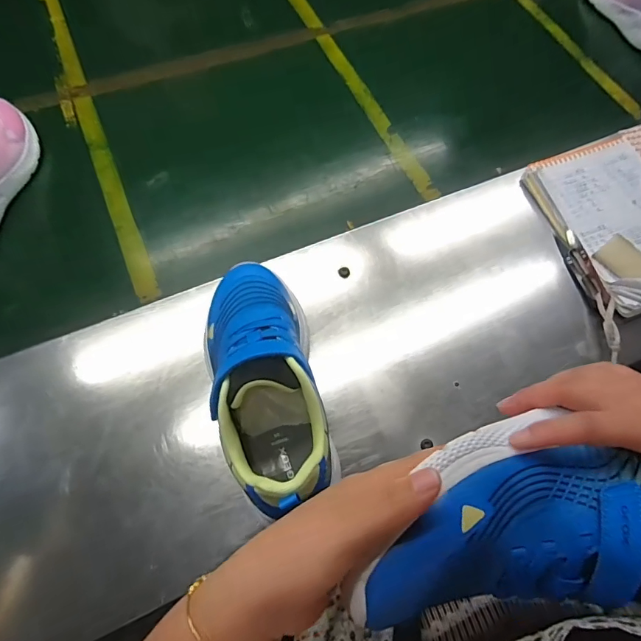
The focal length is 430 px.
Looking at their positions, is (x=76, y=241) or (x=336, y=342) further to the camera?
(x=76, y=241)

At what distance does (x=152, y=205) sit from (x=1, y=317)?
20.0 centimetres

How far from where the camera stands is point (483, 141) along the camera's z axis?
822 millimetres

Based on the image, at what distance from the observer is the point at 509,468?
0.23 m

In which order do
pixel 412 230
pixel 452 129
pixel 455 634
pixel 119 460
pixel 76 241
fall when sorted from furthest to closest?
pixel 452 129 → pixel 76 241 → pixel 412 230 → pixel 119 460 → pixel 455 634

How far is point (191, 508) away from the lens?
1.217ft

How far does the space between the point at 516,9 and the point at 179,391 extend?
0.78 metres

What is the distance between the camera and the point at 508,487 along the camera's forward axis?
221 millimetres

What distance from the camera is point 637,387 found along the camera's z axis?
0.24 meters

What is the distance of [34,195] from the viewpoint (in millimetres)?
582

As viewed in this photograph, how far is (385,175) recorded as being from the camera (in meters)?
0.55

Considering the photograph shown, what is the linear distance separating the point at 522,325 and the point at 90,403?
0.42 meters

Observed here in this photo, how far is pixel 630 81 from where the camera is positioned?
65.0 cm

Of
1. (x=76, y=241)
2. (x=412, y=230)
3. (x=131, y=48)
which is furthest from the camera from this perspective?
(x=131, y=48)

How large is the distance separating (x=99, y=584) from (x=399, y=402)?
28.0cm

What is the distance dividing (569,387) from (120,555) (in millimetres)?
367

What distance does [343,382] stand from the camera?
1.341 ft

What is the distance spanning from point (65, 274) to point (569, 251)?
58.3 cm

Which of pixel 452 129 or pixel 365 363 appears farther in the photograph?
pixel 452 129

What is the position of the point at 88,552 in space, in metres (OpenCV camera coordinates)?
(-0.182, 0.188, 0.366)

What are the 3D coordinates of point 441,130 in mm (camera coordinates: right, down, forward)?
(269, -410, 908)

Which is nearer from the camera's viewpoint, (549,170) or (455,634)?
(455,634)

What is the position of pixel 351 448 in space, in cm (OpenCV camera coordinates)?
(3.0, 11.7, 38.5)
